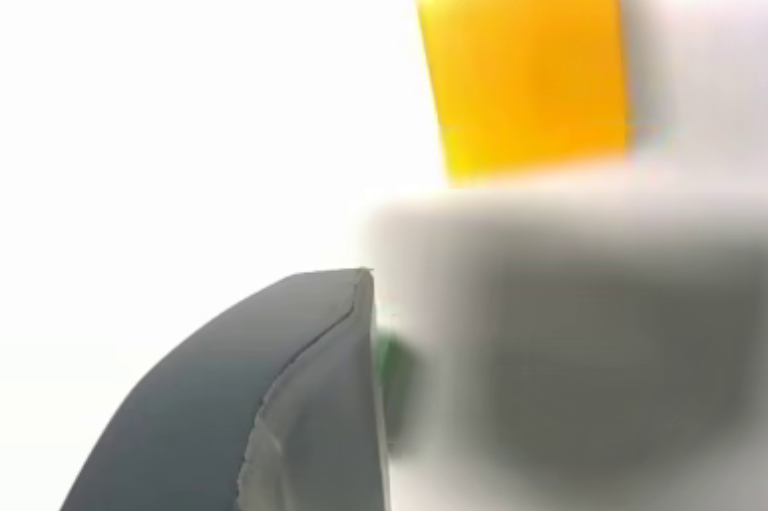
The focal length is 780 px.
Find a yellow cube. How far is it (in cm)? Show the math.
Position in the image: (522, 48)
Opposite edges: (433, 83), (621, 52)
Span in pixels = √((621 - 433)² + (83 - 52)²) = 191 px
Physical span ≈ 3.9 cm
Depth = focal length · physical span / span in pixels = 780 · 3.9 / 191 = 15.9 cm
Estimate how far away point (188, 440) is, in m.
0.085
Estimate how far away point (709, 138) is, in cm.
19.6
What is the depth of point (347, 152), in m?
0.214
